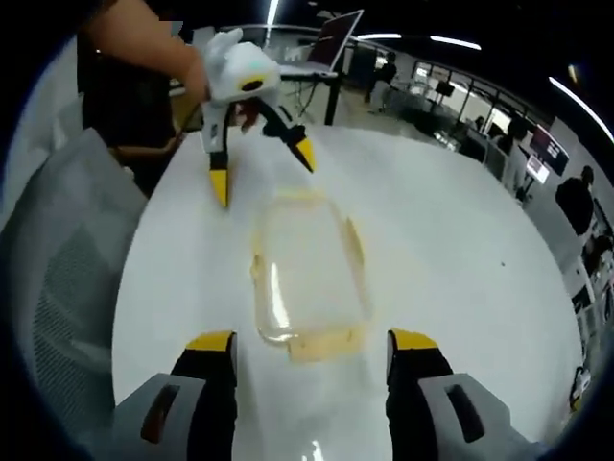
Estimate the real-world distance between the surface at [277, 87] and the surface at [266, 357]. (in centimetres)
26.8 cm
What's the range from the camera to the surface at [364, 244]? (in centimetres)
24.1 cm
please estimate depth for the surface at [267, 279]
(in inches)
7.7 in
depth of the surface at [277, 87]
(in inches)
7.0 in
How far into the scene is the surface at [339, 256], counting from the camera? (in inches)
8.8 in
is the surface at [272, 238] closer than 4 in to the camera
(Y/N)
N
